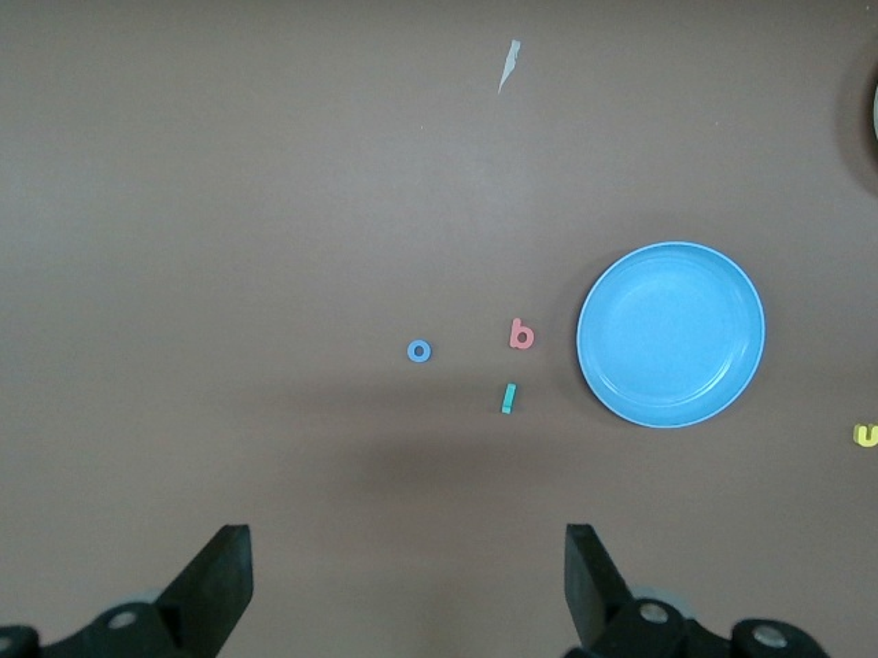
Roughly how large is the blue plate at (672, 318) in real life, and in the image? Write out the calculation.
Actual span ~ 19.9 cm
Edges: (576, 335), (763, 335)
Span in the image = 763 - 576 = 187 px
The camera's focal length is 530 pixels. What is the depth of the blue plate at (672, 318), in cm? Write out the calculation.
Distance from the camera = focal length * actual span / span in the image = 530 * 19.9 / 187 = 56.4 cm
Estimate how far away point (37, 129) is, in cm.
56.5
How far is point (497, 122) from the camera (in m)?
0.555
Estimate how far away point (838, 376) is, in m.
0.580
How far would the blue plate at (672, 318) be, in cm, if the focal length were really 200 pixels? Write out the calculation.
Distance from the camera = focal length * actual span / span in the image = 200 * 19.9 / 187 = 21.3 cm
